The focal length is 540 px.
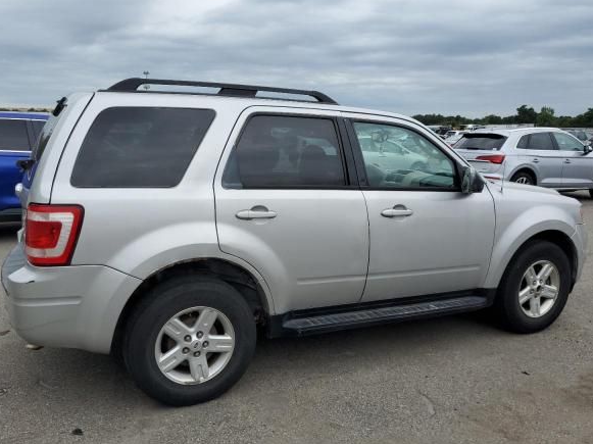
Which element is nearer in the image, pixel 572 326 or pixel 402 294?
pixel 402 294

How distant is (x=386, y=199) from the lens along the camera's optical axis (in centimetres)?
364

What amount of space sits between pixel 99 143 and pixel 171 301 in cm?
95

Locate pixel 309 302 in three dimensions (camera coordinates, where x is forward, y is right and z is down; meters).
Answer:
(3.51, 0.09, 0.52)

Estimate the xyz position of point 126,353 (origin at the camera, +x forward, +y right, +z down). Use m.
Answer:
(2.99, -0.94, 0.73)

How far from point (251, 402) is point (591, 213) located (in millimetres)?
10190

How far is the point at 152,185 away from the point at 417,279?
6.37ft

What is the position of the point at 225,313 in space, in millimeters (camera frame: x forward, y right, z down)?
(3145, -414, 532)

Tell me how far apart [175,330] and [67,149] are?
114 centimetres

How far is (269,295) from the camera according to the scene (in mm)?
3329

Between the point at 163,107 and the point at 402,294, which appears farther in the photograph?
the point at 402,294

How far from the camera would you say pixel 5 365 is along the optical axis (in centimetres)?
366

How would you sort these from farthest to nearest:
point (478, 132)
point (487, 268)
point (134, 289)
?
point (478, 132) > point (487, 268) > point (134, 289)

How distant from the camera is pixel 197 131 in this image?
319 centimetres

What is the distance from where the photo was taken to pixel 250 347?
10.8ft

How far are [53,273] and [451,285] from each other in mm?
2701

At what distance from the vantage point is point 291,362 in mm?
3847

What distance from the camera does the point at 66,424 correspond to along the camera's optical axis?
118 inches

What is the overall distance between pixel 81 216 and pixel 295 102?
1558 millimetres

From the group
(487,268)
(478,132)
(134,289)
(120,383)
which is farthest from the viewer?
(478,132)

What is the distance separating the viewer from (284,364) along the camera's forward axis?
3.81 meters

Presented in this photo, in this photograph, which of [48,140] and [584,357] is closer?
[48,140]

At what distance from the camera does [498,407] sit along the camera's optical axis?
326 cm
